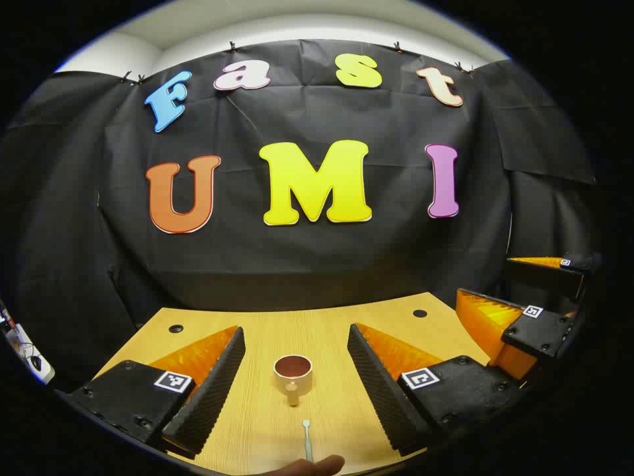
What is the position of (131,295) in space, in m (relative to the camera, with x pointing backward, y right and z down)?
(-0.553, -0.717, 0.254)

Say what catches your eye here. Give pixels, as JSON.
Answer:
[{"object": "pale wooden desktop", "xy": [267, 423]}, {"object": "slim pale toothbrush", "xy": [308, 443]}]

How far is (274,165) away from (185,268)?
48.0 centimetres

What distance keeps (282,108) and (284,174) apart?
0.844ft

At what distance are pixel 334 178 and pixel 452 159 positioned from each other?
1.641 ft

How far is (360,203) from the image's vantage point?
651mm

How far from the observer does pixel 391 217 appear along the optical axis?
68.7 centimetres

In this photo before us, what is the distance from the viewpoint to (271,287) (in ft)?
2.078

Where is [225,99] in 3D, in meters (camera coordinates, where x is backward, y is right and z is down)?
(-0.510, -0.289, -0.529)

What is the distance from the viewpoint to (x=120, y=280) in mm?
523

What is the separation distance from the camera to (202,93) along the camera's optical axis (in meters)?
0.503

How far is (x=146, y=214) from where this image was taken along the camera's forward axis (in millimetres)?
567

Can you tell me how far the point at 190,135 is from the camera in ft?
1.761

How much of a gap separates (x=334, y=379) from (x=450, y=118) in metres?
1.104

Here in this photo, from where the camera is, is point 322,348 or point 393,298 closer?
point 322,348

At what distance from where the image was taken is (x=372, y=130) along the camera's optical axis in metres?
0.605

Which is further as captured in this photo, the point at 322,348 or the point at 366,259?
the point at 366,259

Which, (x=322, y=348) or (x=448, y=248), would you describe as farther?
(x=448, y=248)
